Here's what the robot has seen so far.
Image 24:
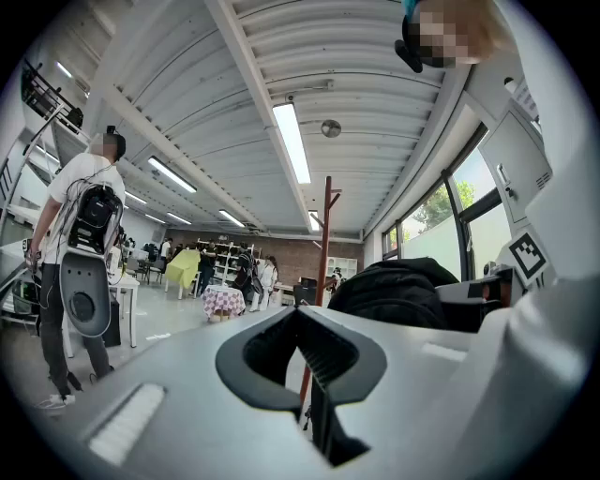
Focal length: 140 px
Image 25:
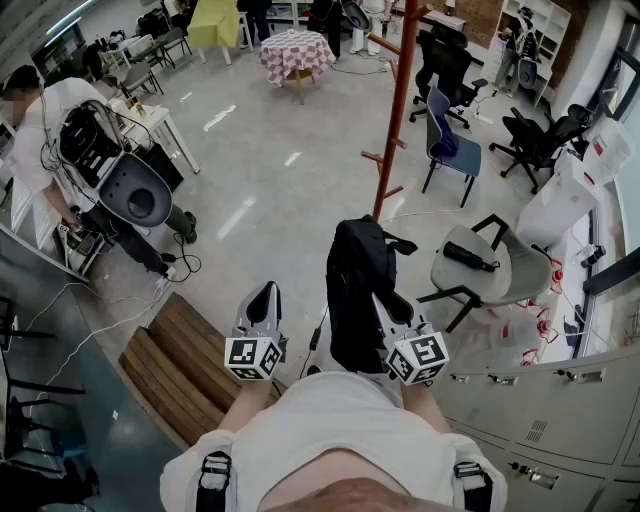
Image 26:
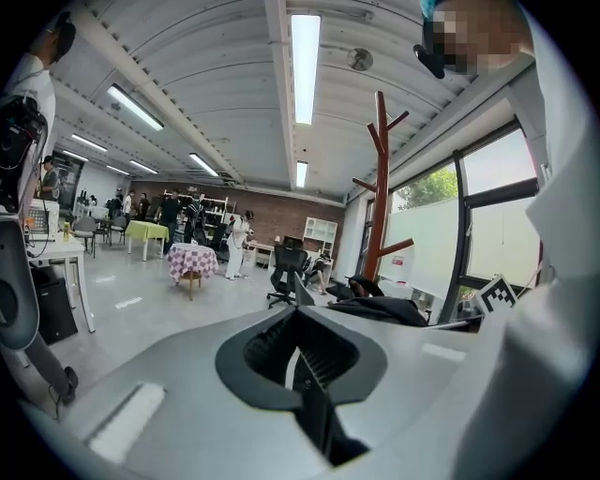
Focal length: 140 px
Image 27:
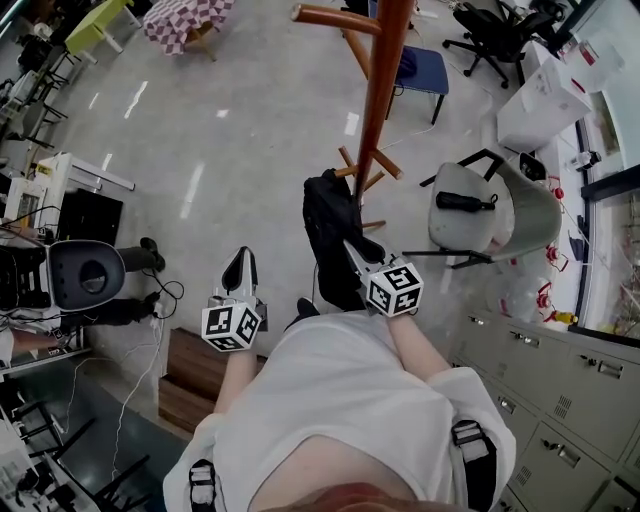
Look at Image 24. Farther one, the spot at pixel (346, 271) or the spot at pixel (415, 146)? The spot at pixel (346, 271).
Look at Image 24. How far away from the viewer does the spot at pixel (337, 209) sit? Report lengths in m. 3.64 metres.
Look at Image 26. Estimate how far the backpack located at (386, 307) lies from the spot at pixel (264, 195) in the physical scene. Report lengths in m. 5.03 metres.
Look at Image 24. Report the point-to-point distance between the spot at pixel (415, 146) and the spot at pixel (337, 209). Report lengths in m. 2.35 metres.
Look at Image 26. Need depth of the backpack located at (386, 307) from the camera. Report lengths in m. 0.20 metres.
